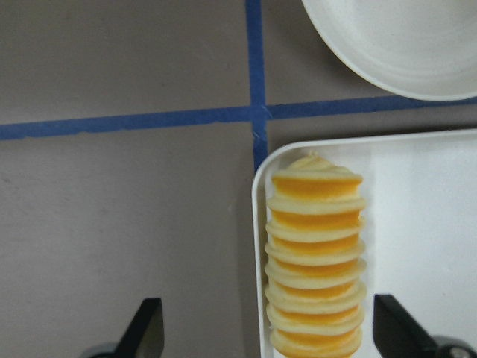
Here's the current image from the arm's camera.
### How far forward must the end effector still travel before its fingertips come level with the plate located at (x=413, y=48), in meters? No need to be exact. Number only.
0.08

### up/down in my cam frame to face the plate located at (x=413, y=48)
up

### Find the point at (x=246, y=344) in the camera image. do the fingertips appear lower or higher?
higher

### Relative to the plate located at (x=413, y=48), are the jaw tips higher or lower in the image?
lower

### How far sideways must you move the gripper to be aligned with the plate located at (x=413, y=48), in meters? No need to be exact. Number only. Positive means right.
+0.10

